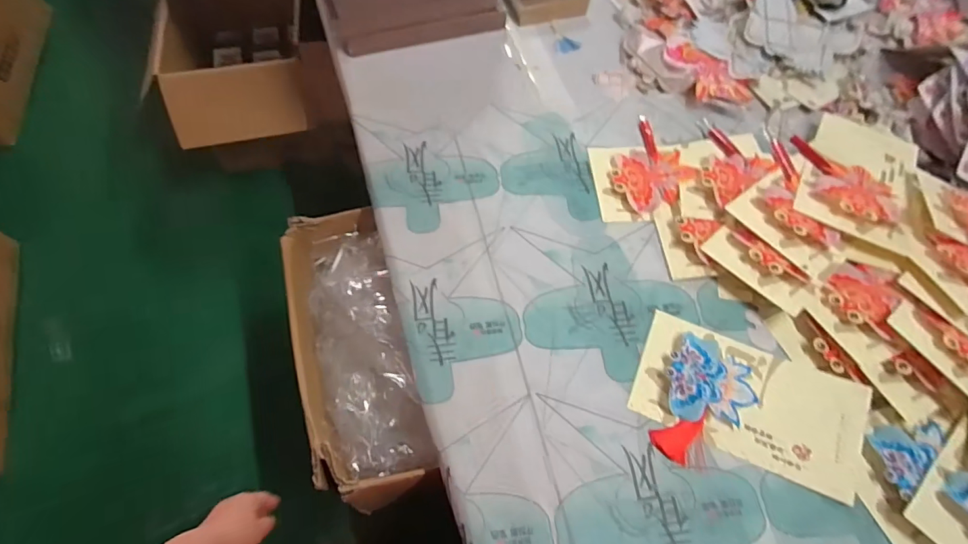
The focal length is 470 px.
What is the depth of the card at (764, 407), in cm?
68.7
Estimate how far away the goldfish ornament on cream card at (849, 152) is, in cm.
84.1
